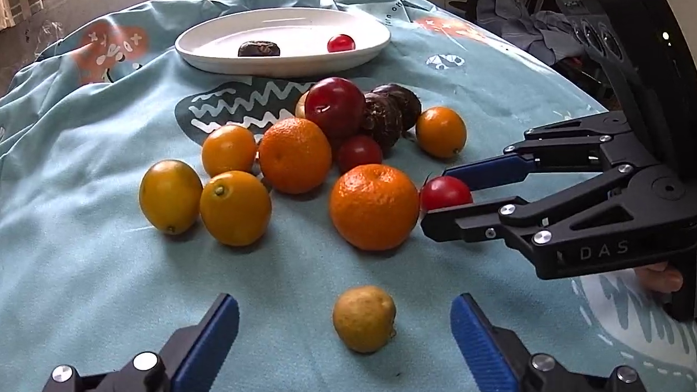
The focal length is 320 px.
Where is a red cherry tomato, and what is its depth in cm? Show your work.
Position in the image: (333, 103)
Edges: (313, 85), (359, 126)
Apparent span = sqrt((359 - 313)^2 + (126 - 85)^2) = 62 px
True span ≈ 3.8 cm
Depth = focal length * true span / apparent span = 320 * 3.8 / 62 = 19.6 cm
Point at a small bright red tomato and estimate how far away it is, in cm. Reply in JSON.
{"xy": [444, 191], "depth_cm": 17.5}
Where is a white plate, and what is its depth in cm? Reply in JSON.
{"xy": [301, 32], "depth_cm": 40.5}
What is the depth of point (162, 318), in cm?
13.0
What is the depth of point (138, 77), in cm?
27.5
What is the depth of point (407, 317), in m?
0.144
